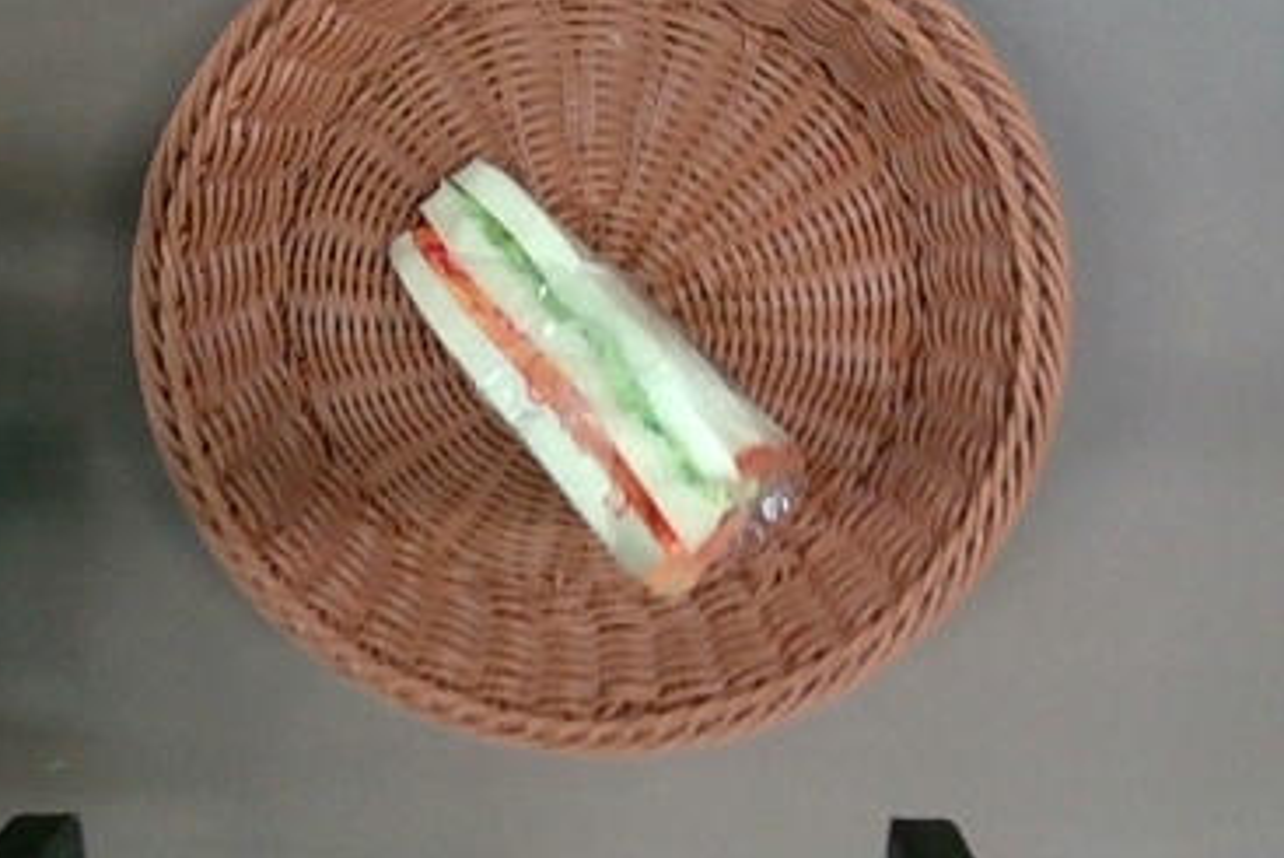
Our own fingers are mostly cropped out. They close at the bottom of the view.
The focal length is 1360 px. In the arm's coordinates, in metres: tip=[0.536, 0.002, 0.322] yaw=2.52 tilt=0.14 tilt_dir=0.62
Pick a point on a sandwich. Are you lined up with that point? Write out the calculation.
Sandwich: at (596, 379)
Going straight down, the gripper lands at: (587, 338)
Gap right in the picture ~ 0.003 m
Gap up in the picture ~ -0.010 m
Picture right, in the arm's axes = (cos(yaw), sin(yaw)) = (cos(2.52), sin(2.52)) = (-0.813, 0.582)
Picture up, in the arm's axes = (-sin(yaw), cos(yaw)) = (-0.582, -0.813)
Move = gap right * picture right + gap up * picture up = 0.003 * (-0.813, 0.582) + (-0.010) * (-0.582, -0.813) = (0.003, 0.010) m
Target = tip + move = (0.536, 0.002) + (0.003, 0.010) = (0.539, 0.012) m
Distance to move = sqrt(0.003**2 + 0.010**2) = 0.010 m
Lined up (within 0.02 m)? 0.010 < 0.02, so yes
